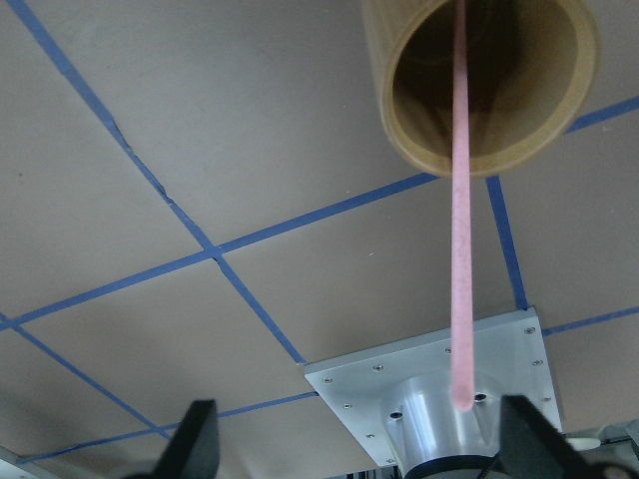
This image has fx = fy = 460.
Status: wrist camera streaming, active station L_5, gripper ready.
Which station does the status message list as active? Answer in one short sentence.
The active station is L_5.

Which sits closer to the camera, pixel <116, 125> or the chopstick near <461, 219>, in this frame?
chopstick near <461, 219>

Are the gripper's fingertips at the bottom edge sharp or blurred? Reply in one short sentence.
The gripper's fingertips look blurred.

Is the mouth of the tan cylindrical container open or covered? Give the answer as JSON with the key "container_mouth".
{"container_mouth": "open"}

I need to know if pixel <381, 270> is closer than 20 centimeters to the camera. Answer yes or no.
No

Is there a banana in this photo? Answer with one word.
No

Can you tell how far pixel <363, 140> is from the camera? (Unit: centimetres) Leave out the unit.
33.5

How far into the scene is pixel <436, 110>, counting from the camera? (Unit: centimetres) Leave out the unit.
24.1

